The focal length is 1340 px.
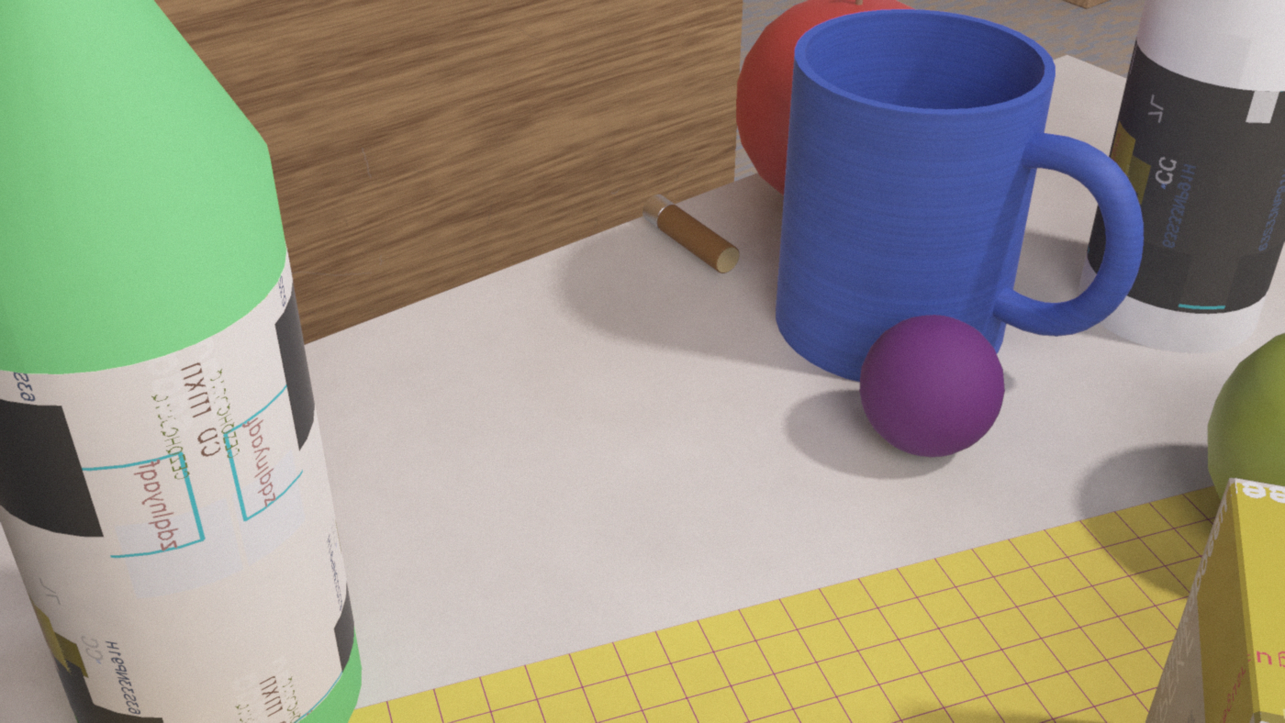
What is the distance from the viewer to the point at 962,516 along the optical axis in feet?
1.187

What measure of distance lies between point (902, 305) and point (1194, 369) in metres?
0.101

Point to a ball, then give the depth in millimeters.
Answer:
[932,385], 356 millimeters

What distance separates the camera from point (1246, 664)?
22.4cm

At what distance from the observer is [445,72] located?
69.3 centimetres

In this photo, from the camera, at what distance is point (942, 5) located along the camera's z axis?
238.3 cm

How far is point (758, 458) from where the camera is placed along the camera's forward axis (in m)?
0.381

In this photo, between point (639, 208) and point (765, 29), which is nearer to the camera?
point (765, 29)

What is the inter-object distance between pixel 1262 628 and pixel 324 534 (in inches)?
7.03

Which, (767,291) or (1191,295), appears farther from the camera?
(767,291)

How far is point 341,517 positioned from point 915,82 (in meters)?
0.221

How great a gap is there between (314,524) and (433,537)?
0.085 metres

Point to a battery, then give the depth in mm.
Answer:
[691, 234], 464 mm

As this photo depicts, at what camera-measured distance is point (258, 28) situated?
0.619 metres

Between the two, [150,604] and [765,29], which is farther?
[765,29]

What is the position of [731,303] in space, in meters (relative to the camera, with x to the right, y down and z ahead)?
(0.030, -0.019, 0.445)

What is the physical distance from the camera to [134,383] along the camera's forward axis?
0.223 meters

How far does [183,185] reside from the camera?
0.216 metres

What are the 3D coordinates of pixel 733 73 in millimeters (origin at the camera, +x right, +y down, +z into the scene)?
(56, -177, 822)
